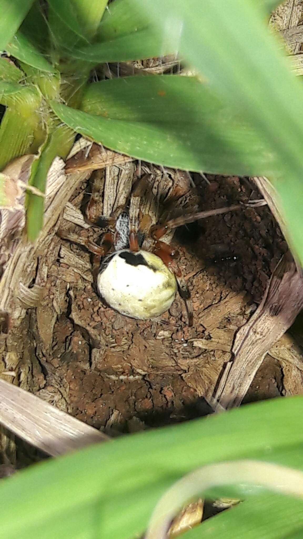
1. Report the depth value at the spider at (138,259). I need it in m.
0.102 m
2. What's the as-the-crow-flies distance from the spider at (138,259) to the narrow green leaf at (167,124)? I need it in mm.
35 mm
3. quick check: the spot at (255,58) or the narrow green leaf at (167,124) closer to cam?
the spot at (255,58)
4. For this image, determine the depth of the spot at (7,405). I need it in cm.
8.1 cm
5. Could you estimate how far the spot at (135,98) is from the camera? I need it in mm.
75 mm
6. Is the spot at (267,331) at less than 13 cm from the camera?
yes
